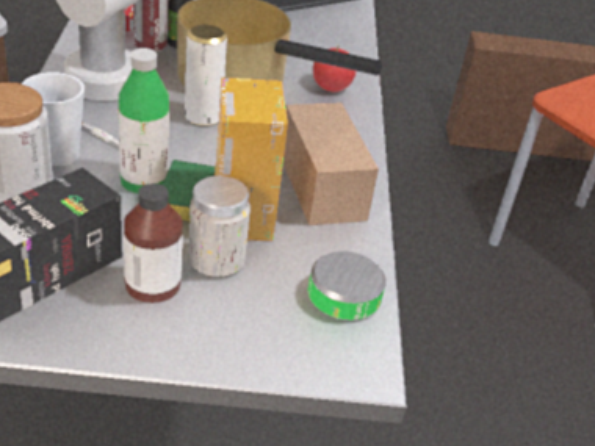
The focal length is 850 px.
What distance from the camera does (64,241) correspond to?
0.89m

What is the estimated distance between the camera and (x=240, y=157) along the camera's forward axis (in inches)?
37.44

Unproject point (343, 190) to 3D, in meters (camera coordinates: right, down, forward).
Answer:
(0.056, -0.040, 1.041)

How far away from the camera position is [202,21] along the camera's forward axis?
134.9 cm

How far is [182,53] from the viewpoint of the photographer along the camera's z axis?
127.1 centimetres

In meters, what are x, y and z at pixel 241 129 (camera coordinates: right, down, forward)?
(-0.060, -0.102, 0.928)

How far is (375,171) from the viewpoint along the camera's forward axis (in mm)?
1035

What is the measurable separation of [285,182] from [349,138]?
0.362 ft

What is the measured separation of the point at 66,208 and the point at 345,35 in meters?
0.76

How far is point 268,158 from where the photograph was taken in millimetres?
955

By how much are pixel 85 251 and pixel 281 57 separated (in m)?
0.49

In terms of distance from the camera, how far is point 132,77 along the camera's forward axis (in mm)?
996

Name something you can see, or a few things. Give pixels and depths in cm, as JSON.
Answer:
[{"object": "box", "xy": [33, 244], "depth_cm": 85.9}, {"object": "can", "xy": [204, 74], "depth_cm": 116.1}]

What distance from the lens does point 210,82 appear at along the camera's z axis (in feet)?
3.84
